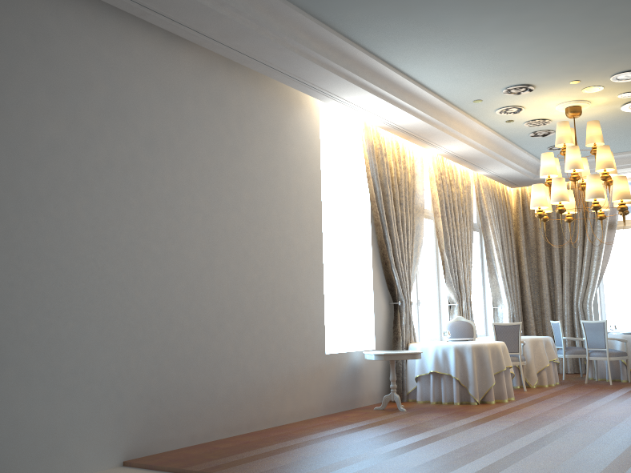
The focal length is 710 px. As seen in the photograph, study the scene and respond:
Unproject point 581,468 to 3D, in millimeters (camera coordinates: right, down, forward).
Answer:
(2091, 1823, 5670)

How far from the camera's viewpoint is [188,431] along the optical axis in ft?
23.1

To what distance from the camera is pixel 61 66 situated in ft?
19.9

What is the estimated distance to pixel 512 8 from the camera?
23.8 ft

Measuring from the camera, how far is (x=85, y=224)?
6.16 metres

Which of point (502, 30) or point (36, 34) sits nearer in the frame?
point (36, 34)

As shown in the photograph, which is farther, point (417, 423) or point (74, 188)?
point (417, 423)

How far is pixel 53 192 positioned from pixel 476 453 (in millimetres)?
4313

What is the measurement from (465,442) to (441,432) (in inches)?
24.8

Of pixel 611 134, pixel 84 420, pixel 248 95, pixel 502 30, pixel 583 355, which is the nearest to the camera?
pixel 84 420

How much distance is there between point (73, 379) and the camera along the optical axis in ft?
19.5

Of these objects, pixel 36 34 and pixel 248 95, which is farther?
pixel 248 95

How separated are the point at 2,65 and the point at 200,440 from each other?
3994mm

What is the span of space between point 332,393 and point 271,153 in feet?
10.6

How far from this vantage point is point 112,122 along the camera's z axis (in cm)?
651

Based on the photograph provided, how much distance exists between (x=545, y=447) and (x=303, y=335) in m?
3.29

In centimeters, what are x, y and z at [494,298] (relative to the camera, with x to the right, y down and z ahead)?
(371, 128, 1484)

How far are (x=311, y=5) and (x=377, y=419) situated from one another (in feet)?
16.0

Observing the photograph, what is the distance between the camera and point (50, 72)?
597 cm

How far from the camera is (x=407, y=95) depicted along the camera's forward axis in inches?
381

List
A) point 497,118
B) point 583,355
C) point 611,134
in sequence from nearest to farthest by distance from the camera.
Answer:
point 497,118 → point 611,134 → point 583,355

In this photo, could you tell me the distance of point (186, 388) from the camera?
7052mm

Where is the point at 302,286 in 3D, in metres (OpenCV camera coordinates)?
(-0.17, 0.63, 8.95)
